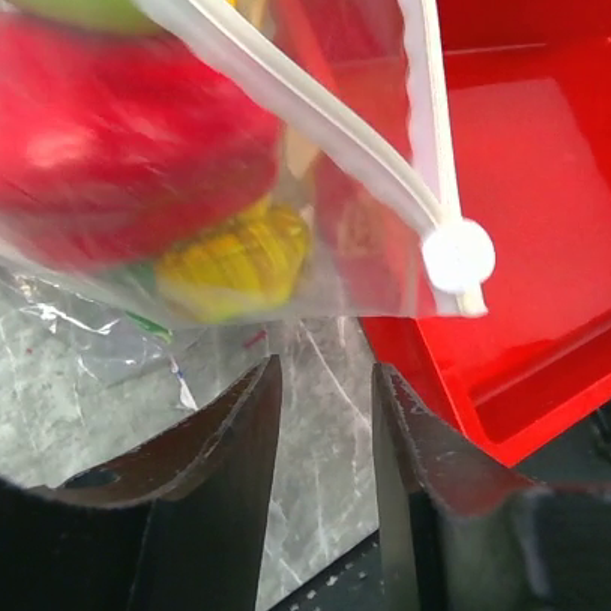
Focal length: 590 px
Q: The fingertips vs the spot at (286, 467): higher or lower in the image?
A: higher
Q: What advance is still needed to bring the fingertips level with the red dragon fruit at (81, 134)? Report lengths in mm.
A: 46
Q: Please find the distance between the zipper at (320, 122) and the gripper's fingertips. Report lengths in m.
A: 0.061
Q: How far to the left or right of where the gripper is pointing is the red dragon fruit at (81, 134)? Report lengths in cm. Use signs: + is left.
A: 6.3
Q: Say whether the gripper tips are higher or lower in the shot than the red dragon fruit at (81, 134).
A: lower
